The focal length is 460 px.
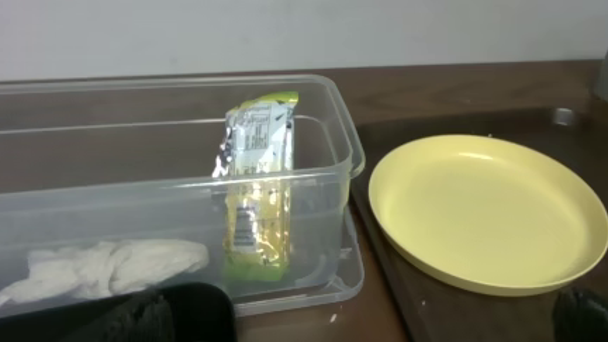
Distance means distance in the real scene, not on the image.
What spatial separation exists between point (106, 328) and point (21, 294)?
8.99 inches

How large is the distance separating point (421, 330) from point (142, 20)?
1.554 feet

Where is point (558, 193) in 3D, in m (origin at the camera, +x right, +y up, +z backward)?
(0.215, -0.020, -0.365)

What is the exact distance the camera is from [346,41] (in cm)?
59.3

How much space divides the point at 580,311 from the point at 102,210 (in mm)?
224

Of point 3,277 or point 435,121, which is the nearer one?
point 3,277

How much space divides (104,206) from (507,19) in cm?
56.5

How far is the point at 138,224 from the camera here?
25.4 centimetres

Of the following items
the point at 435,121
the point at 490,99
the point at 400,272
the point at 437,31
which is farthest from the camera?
the point at 437,31

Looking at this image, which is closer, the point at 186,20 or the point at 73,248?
the point at 73,248

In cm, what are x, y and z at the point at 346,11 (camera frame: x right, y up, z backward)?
(5.5, 20.2, -57.2)

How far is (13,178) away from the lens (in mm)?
370

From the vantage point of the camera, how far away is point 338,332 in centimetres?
27.8

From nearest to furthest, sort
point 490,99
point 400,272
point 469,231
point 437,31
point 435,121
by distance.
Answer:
1. point 400,272
2. point 469,231
3. point 435,121
4. point 490,99
5. point 437,31

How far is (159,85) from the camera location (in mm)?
338

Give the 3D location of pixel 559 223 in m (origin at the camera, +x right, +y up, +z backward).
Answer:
(0.203, -0.042, -0.343)

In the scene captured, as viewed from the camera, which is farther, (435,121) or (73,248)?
(435,121)

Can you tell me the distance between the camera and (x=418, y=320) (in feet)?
0.92

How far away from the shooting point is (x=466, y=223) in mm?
349

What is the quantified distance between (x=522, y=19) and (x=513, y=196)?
34.8 cm

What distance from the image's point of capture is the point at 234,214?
25.7 cm

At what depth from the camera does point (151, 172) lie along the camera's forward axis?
1.250 ft

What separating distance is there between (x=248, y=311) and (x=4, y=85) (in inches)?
18.06
